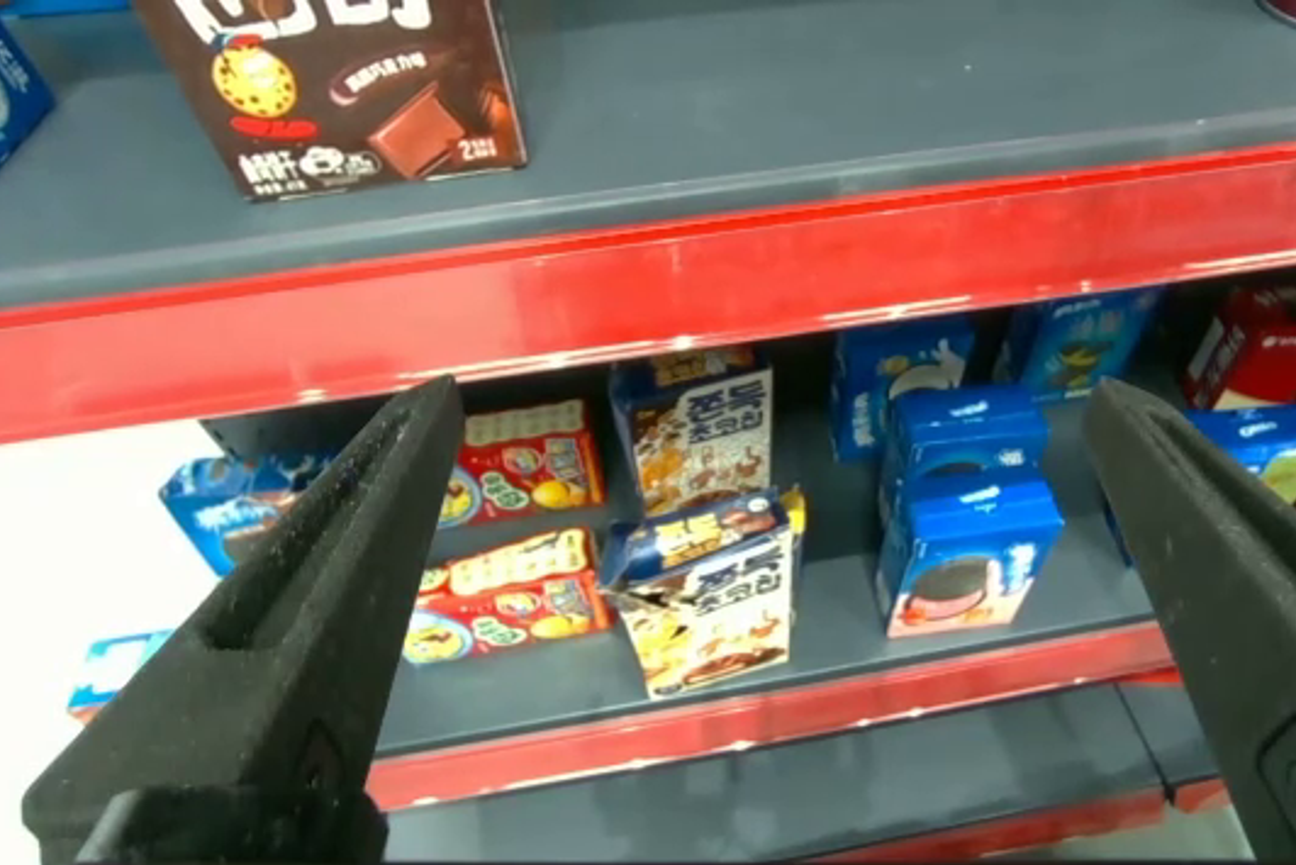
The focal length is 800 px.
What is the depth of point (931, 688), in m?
0.549
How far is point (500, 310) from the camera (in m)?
0.233
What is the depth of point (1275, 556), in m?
0.091
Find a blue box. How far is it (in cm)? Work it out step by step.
Pixel: (897, 356)
Endpoints: (832, 397), (960, 380)
Span in the image = √((960 − 832)² + (397 − 380)²) = 129 px
Real span ≈ 9.6 cm
Distance from the camera = focal length × real span ÷ span in the image = 800 × 9.6 ÷ 129 = 59.5 cm
